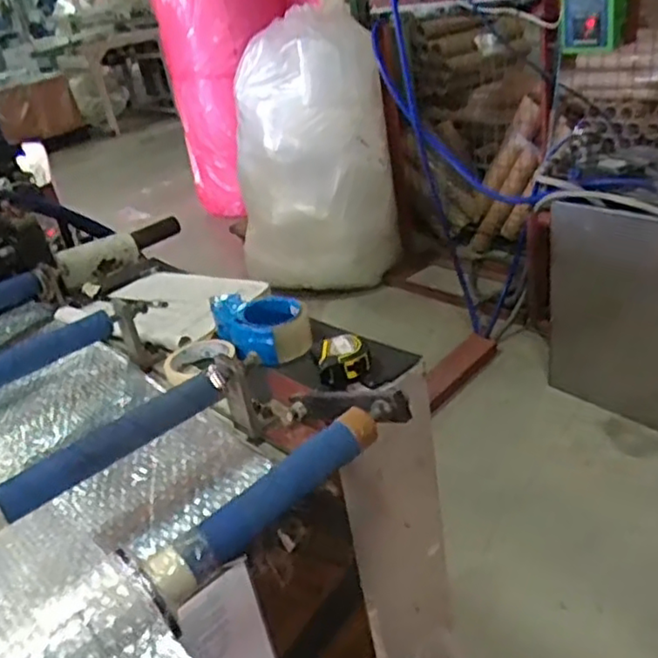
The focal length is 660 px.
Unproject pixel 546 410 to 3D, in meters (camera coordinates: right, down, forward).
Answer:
(0.616, 0.233, 1.853)

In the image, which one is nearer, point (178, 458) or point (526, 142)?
point (178, 458)

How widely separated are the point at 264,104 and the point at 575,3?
114.6 centimetres

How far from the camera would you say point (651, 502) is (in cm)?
151.7

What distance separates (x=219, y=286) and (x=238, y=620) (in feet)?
1.943

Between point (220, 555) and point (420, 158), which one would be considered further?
point (420, 158)

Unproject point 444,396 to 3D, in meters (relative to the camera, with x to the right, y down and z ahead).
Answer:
(0.350, 0.208, 1.999)

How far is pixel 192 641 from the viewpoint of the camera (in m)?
0.644

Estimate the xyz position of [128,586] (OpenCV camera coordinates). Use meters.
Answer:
(-0.137, 0.176, 0.445)

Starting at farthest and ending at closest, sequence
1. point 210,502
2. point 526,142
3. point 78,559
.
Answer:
point 526,142, point 210,502, point 78,559

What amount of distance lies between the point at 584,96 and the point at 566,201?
704mm

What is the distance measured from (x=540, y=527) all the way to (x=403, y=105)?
160.3 centimetres

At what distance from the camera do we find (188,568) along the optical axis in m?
0.467

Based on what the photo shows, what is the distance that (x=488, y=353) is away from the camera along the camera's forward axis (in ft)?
6.999

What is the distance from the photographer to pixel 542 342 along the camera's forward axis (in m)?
2.164

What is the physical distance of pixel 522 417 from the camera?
1.861m

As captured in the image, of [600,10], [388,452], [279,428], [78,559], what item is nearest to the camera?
[78,559]

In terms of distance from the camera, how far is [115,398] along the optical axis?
0.842m

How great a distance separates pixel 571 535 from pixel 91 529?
3.927 ft

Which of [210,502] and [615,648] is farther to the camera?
[615,648]

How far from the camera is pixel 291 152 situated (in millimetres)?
2331

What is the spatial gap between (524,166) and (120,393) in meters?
2.054

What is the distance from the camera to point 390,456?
2.766 ft
